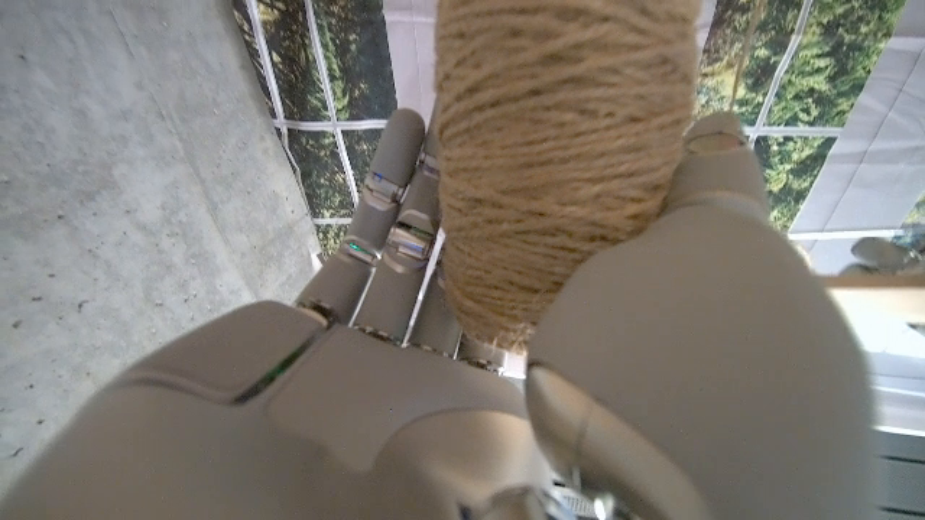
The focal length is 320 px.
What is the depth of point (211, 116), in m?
0.579
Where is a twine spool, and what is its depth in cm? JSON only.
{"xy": [567, 72], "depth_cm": 6.0}
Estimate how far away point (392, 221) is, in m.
0.111
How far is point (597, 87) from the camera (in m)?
0.060
